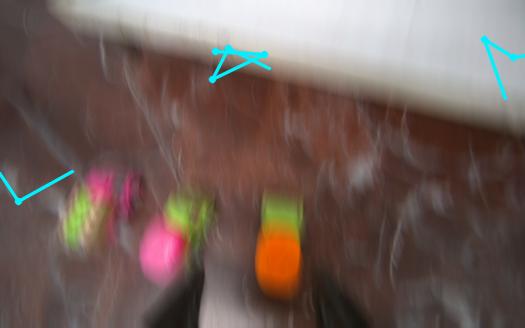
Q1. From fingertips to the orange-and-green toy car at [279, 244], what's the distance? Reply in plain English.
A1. I estimate 2 cm.

